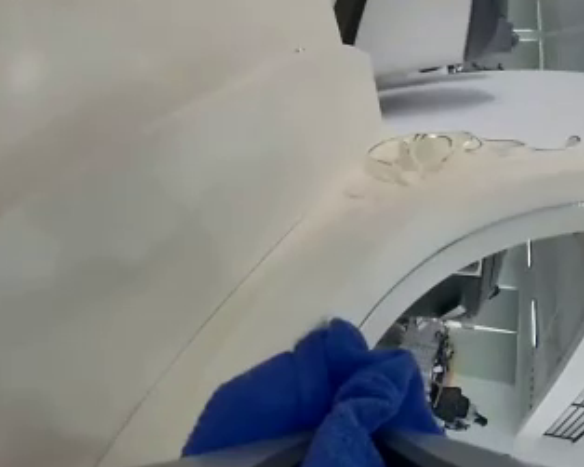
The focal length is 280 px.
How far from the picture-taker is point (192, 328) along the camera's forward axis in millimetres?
179

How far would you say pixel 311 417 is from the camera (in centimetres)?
9.3

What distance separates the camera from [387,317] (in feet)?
0.56

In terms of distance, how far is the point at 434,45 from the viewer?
553 millimetres

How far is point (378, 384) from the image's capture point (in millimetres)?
89

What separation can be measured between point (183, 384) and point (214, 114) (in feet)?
0.59

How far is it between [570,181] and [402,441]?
24.1cm

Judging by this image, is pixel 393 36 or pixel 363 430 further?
pixel 393 36

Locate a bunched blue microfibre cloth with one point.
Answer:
(324, 415)

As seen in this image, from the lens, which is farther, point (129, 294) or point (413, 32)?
point (413, 32)

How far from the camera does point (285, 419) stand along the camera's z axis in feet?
0.30

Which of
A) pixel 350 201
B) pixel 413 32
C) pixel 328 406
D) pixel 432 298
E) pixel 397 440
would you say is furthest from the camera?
pixel 432 298

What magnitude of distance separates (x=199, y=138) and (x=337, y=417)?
188 millimetres

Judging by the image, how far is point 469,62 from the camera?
1.817 ft

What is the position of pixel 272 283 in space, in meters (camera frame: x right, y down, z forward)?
(-0.014, 0.035, 0.196)

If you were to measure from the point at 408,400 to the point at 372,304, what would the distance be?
85 millimetres

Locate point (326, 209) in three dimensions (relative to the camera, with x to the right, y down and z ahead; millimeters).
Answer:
(32, -23, 266)

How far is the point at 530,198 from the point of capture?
6.89 inches
